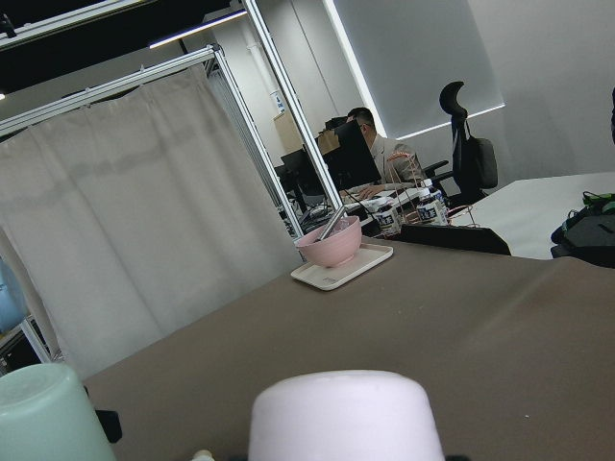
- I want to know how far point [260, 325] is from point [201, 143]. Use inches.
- Going straight from point [260, 325] to point [201, 143] covers 45.8 inches.
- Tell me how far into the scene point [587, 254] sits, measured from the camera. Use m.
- The depth of point [587, 254] is 0.707 metres.
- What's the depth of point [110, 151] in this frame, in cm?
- The distance between the lens and point [110, 151] is 187.8 centimetres.
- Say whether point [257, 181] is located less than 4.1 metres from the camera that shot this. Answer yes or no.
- yes
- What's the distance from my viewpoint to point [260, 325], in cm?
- The camera sees point [260, 325] at a depth of 108.1 centimetres.
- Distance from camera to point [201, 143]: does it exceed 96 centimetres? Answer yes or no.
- yes
